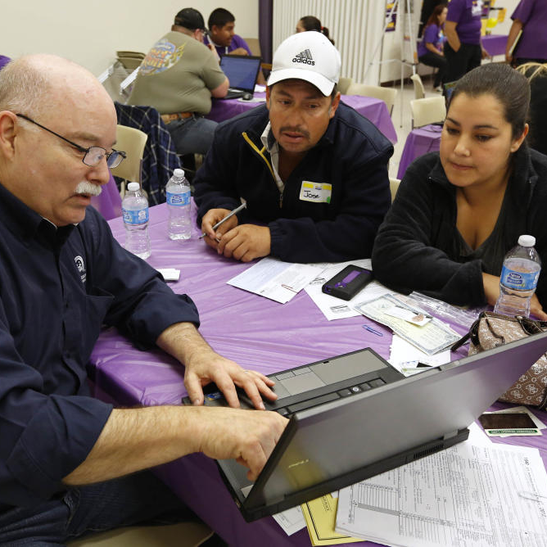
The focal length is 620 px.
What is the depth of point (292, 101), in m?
1.781
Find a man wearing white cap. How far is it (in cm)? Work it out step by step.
Pixel: (296, 168)
Edge pixels: (275, 256), (327, 40)
Span in pixels = sqrt((327 - 275)^2 + (256 - 40)^2) = 222 px
Real span ≈ 65.3 cm
Depth = focal length * real span / span in pixels = 620 * 65.3 / 222 = 182.4 cm
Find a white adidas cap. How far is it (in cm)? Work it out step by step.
Pixel: (307, 61)
Edge pixels: (274, 57), (341, 64)
Span in pixels = sqrt((341 - 274)^2 + (64 - 57)^2) = 67 px
Real span ≈ 18.9 cm
Depth = focal length * real span / span in pixels = 620 * 18.9 / 67 = 174.9 cm
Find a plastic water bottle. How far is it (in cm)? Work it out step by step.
Pixel: (519, 278)
Edge pixels: (510, 314), (529, 236)
Span in pixels = sqrt((529 - 510)^2 + (314 - 236)^2) = 80 px
Real span ≈ 18.6 cm
Depth = focal length * real span / span in pixels = 620 * 18.6 / 80 = 144.2 cm
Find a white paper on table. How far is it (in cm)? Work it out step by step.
Pixel: (276, 278)
Edge pixels: (228, 282), (318, 274)
Span in pixels = sqrt((318 - 228)^2 + (282 - 274)^2) = 90 px
Real span ≈ 23.9 cm
Depth = focal length * real span / span in pixels = 620 * 23.9 / 90 = 164.6 cm
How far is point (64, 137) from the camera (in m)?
1.138
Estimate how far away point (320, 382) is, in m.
1.224
